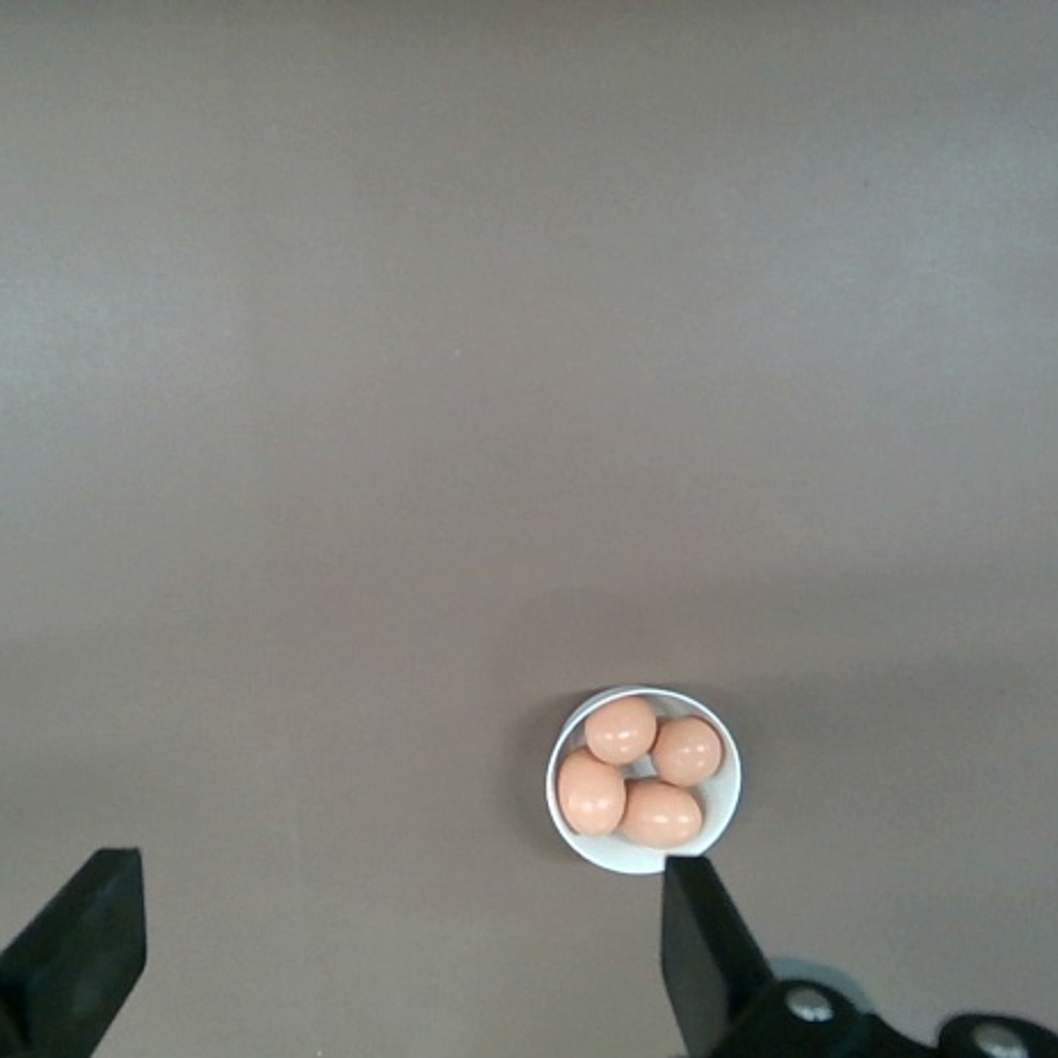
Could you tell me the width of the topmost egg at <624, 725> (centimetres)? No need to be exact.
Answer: about 5 centimetres
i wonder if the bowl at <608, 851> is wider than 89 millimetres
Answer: yes
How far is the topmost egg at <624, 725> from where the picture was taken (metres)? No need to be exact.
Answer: about 0.53 metres
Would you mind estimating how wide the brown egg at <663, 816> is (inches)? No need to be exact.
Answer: about 2 inches
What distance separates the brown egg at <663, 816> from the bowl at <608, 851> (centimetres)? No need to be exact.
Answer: about 4 centimetres
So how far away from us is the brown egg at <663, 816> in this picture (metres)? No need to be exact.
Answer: about 0.53 metres
